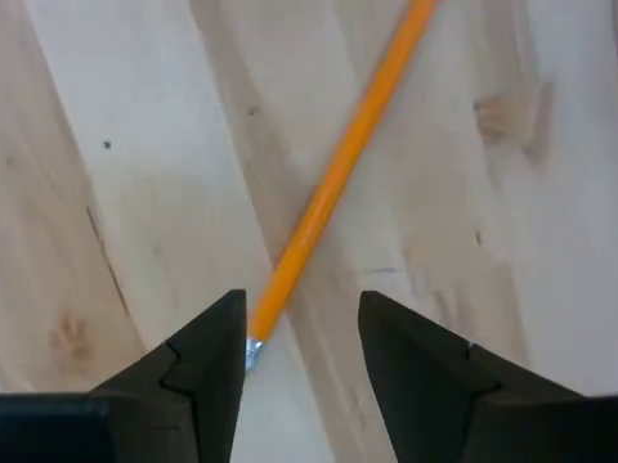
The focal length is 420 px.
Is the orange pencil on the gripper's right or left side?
right
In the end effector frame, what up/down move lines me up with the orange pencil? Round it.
up: 3 in
